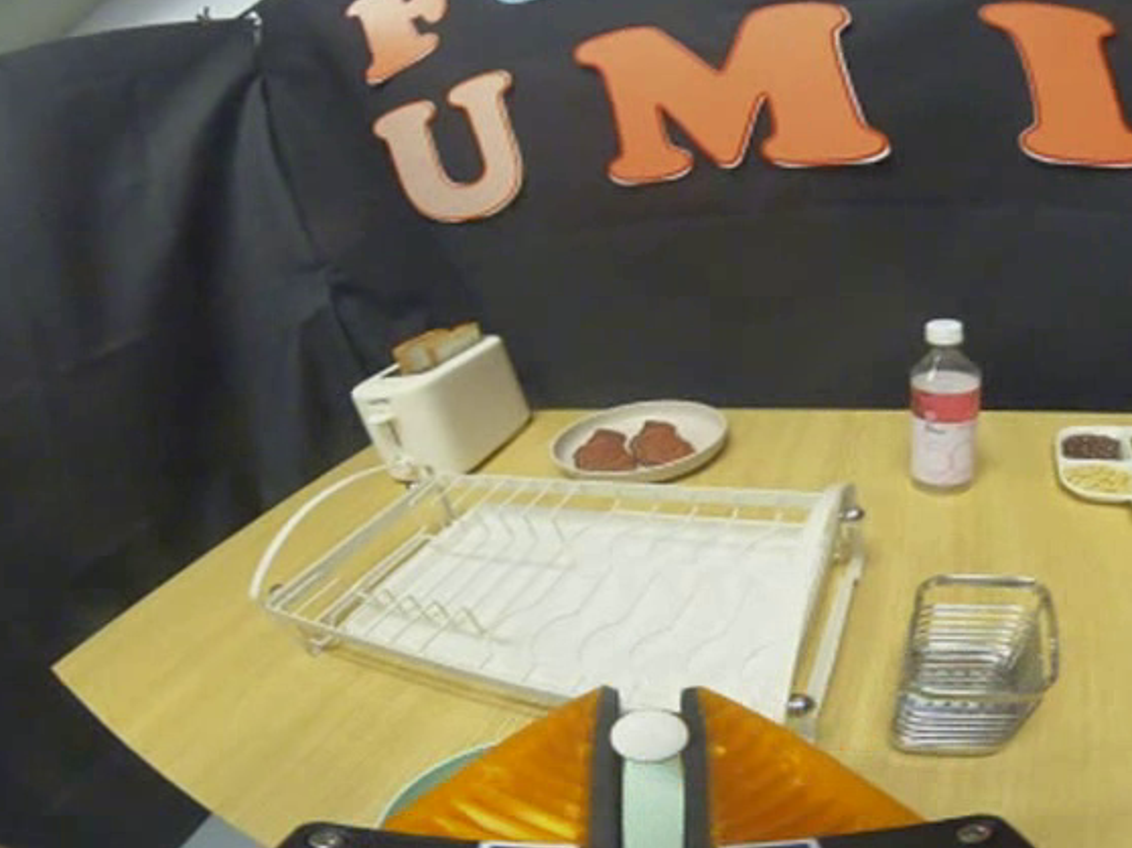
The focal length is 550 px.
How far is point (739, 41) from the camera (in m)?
0.629
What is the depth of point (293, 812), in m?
0.290
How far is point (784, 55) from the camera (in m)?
0.612
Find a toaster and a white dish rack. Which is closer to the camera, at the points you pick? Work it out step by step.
Toaster: at (445, 414), depth ≈ 68.9 cm
White dish rack: at (554, 587), depth ≈ 47.9 cm
Depths: 47.9 < 68.9
Answer: white dish rack
